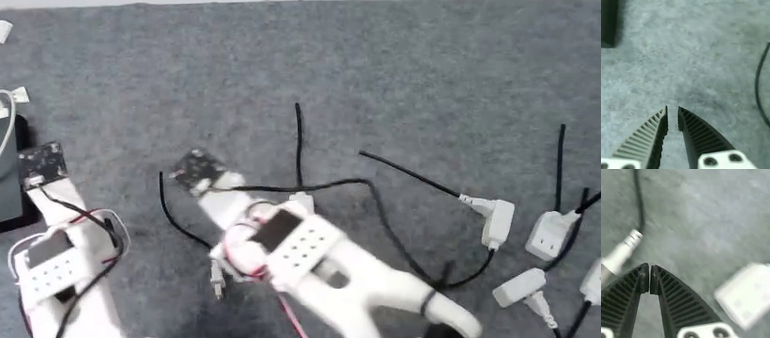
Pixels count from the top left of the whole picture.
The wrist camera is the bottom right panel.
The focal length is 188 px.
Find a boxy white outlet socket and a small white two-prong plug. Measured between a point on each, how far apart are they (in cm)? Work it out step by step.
Boxy white outlet socket: pixel (750, 294), depth ≈ 15.8 cm
Small white two-prong plug: pixel (617, 256), depth ≈ 16.8 cm
Gap across the image ≈ 11.7 cm
Depth gap = 16.8 − 15.8 = 1.0 cm
Distance = √(gap across the image² + depth gap²) = √(11.7² + 1.0²) = 11.7 cm
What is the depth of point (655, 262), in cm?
17.6
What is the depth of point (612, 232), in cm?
17.3
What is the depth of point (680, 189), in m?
0.181
